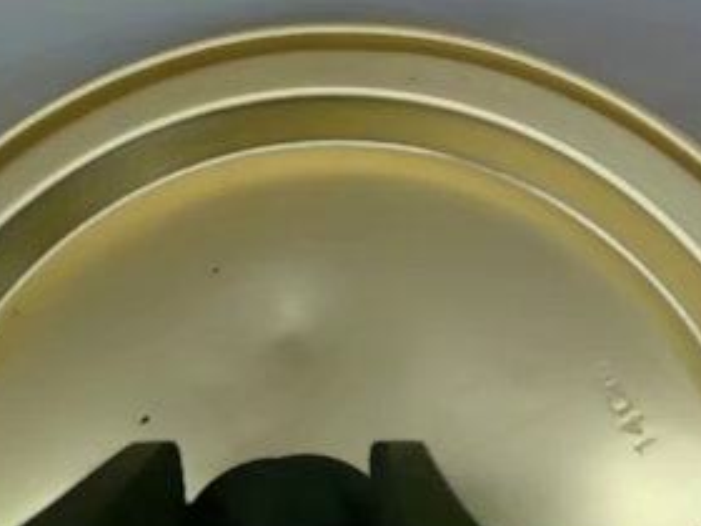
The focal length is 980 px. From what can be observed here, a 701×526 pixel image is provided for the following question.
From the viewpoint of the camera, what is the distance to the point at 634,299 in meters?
0.17

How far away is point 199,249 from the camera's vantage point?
0.566 ft

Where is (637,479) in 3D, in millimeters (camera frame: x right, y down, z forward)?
(47, 36, 160)

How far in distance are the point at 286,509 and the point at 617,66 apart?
0.421ft

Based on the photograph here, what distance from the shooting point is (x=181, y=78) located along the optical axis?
17.6cm

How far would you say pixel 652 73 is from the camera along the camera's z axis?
8.27 inches

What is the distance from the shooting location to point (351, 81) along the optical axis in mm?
173

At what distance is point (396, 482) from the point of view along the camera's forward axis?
0.348 feet

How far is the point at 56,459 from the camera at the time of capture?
165 millimetres

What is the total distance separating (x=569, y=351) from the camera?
168 millimetres

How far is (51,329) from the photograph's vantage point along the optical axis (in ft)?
0.57

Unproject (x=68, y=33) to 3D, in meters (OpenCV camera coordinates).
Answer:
(-0.049, -0.040, 0.169)

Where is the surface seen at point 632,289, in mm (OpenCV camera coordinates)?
(49, 5, 169)
